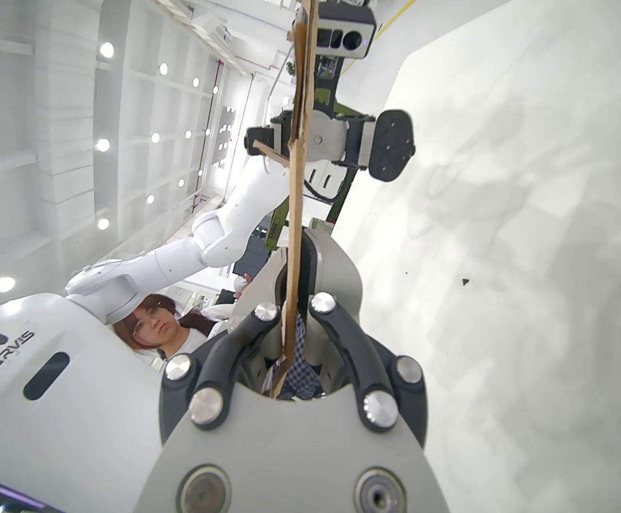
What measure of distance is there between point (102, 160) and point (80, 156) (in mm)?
378

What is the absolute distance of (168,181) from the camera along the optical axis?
5.565 m

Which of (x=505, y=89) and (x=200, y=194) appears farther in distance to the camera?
(x=200, y=194)

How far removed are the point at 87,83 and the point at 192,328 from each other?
486.1 centimetres

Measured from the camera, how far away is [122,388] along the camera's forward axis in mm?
328

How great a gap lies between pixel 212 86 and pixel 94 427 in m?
7.488

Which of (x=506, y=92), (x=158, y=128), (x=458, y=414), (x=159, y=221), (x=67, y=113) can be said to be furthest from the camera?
(x=159, y=221)

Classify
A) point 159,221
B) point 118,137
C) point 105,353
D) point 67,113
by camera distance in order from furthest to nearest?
point 159,221, point 118,137, point 67,113, point 105,353

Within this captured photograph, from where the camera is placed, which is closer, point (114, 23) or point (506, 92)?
point (506, 92)

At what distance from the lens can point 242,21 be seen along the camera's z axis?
3961mm

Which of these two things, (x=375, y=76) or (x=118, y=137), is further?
(x=118, y=137)

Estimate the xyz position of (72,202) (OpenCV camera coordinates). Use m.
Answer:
(-3.900, -0.678, 3.581)

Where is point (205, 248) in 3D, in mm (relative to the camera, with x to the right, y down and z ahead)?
(-218, 10, 493)

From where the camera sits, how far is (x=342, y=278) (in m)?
0.100

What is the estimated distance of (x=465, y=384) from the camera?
0.203m

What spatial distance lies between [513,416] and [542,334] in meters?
0.066

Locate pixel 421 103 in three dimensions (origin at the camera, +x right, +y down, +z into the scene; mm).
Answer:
(207, -253, 404)

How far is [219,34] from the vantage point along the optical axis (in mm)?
4547

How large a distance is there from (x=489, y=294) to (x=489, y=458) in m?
0.134

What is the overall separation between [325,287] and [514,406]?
0.193 metres

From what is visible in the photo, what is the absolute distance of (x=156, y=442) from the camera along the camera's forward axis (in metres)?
0.312

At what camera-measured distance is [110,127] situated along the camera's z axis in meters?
3.817

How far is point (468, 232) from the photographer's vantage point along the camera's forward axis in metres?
0.247
